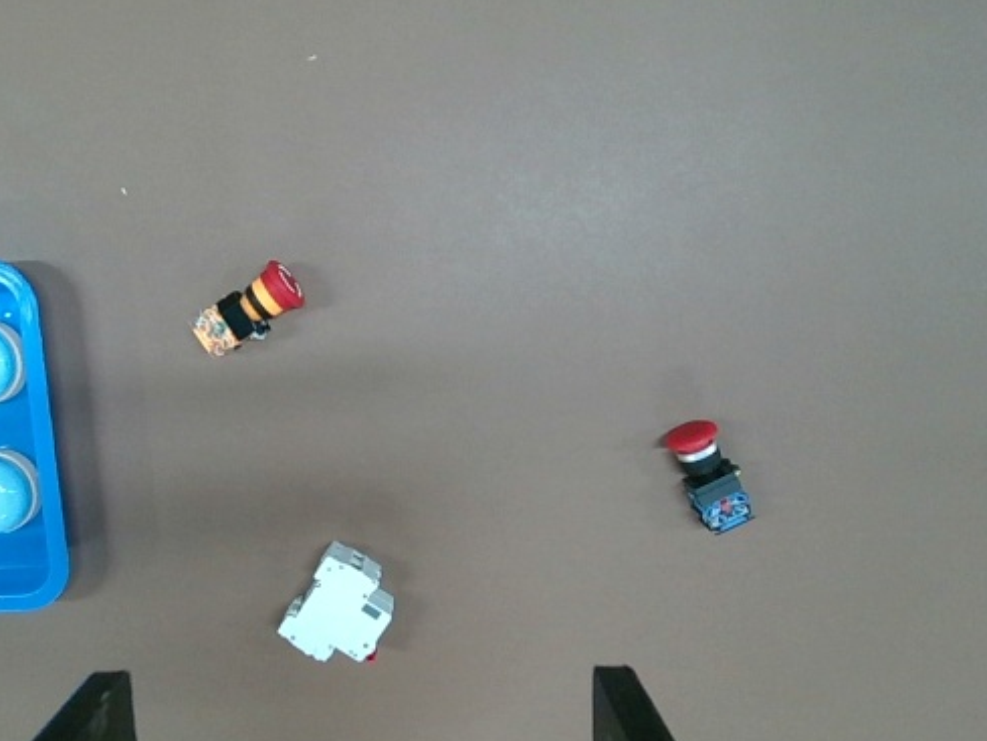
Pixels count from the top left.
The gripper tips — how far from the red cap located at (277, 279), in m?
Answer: My estimate: 0.41 m.
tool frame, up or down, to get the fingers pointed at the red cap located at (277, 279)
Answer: Move up.
